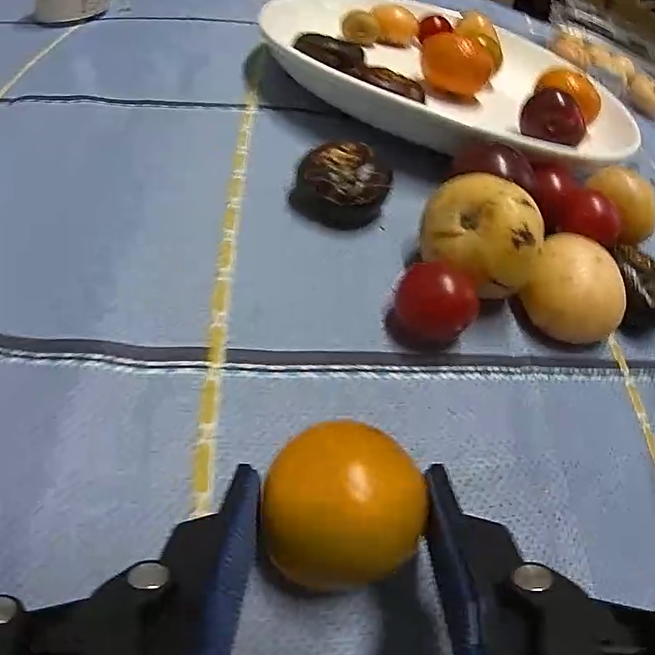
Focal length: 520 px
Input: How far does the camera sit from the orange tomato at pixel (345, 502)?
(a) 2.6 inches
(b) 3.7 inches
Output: b
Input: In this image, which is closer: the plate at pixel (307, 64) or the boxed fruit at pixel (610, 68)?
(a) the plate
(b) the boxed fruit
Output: a
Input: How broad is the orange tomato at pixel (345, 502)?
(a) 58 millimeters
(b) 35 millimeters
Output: b
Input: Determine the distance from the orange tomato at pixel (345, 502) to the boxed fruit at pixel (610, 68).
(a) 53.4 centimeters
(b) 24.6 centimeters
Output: a
